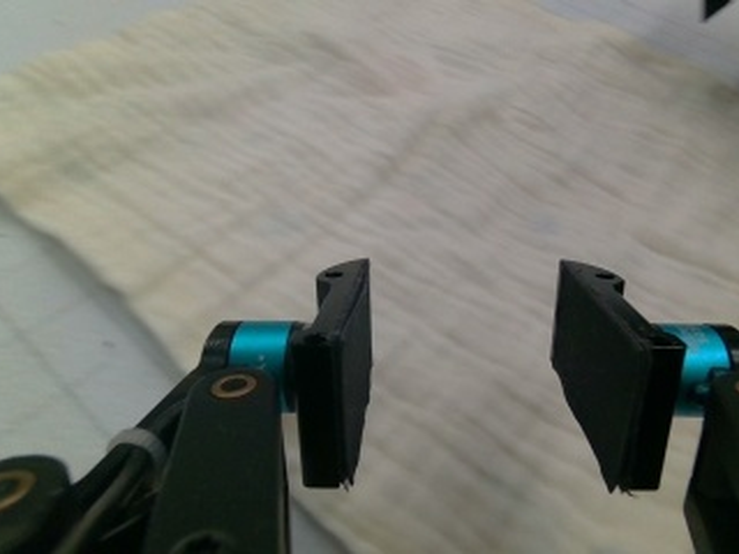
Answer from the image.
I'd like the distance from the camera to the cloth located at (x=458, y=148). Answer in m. around 0.212 metres
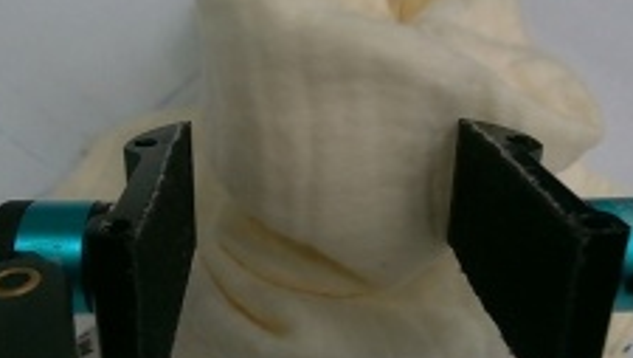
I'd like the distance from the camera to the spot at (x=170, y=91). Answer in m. around 0.168 metres
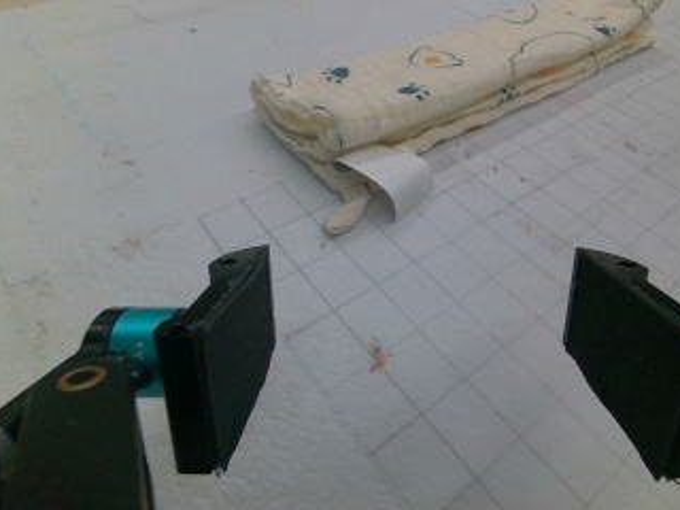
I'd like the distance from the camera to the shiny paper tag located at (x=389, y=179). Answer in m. around 0.194 metres
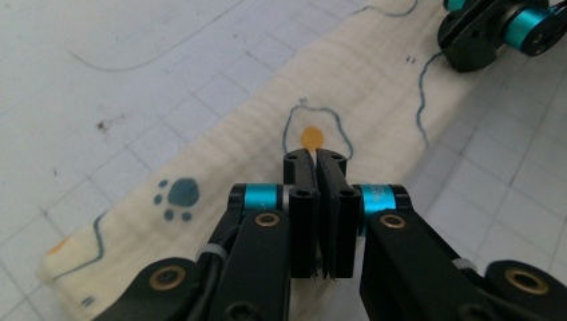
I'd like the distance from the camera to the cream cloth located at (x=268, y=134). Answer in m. around 0.100 metres
